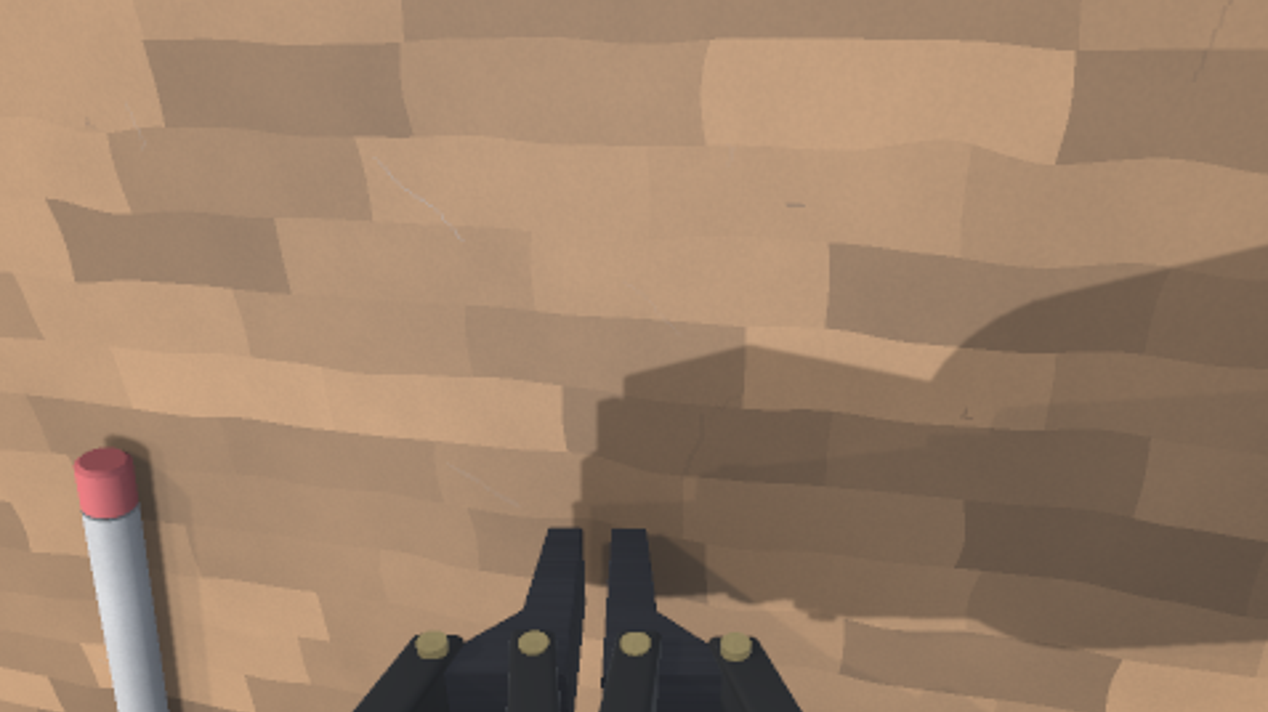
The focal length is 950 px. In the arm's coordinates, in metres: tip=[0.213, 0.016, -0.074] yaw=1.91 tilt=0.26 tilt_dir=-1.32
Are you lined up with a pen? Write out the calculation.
Pen: at (128, 623)
Where the gripper would land: (605, 554)
Gap right in the image ~ -0.107 m
Gap up in the image ~ -0.034 m
Image right, in the arm's axes = (cos(yaw), sin(yaw)) = (cos(1.91), sin(1.91)) = (-0.333, 0.943)
Image up, in the arm's axes = (-sin(yaw), cos(yaw)) = (-0.943, -0.333)
Move = gap right * image right + gap up * image up = -0.107 * (-0.333, 0.943) + (-0.034) * (-0.943, -0.333) = (0.068, -0.090) m
New position = tip + move = (0.213, 0.016) + (0.068, -0.090) = (0.281, -0.074) m
Distance to move = sqrt(0.068**2 + (-0.090)**2) = 0.113 m
Lined up (within 0.02 m)? 0.113 >= 0.02, so no
